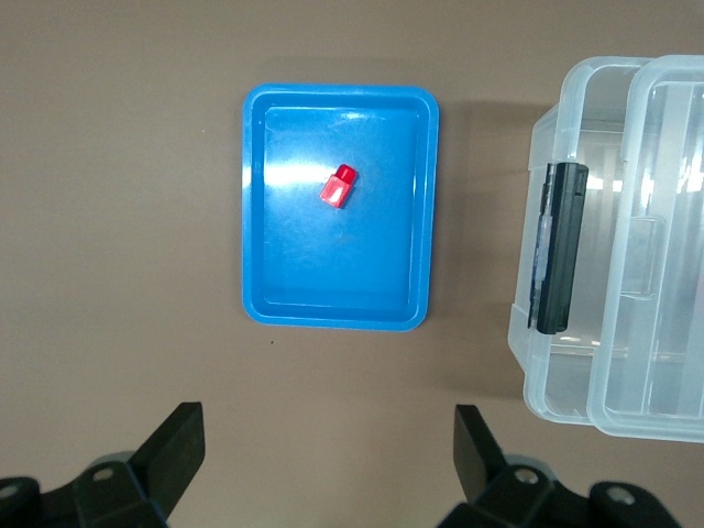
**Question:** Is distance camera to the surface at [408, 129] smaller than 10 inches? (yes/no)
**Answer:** No.

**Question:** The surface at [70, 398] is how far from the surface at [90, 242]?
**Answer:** Roughly 10.2 inches.

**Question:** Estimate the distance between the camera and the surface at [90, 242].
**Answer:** Roughly 25.2 inches.

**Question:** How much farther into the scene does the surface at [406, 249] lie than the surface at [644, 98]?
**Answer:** Roughly 8.3 inches.

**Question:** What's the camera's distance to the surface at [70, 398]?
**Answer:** Roughly 26.8 inches.

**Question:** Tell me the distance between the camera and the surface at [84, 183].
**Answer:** Roughly 24.7 inches.

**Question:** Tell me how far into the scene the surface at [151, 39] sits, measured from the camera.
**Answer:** Roughly 23.3 inches.

